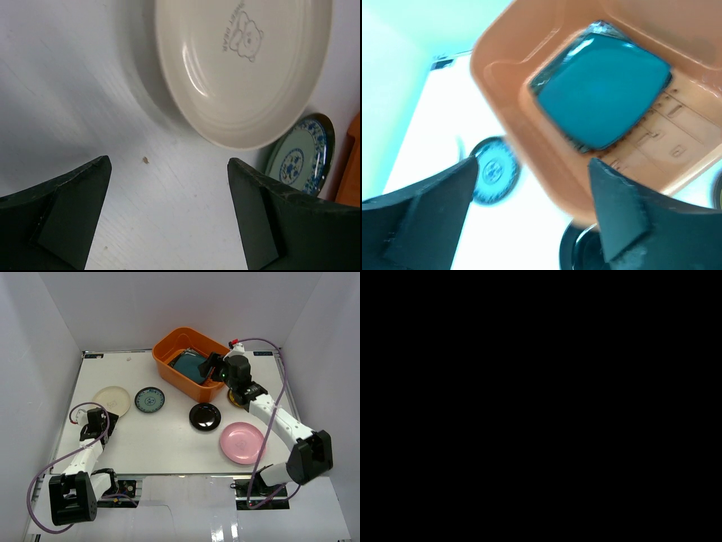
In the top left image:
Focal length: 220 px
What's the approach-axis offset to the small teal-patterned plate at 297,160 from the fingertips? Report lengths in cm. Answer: ~8.4 cm
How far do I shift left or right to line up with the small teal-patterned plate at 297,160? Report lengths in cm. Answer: 17.1 cm to the right
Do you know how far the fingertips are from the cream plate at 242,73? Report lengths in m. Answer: ~0.119 m
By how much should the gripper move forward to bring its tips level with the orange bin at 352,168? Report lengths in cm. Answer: ~10.6 cm
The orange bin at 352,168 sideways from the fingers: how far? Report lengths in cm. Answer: 29.2 cm to the right
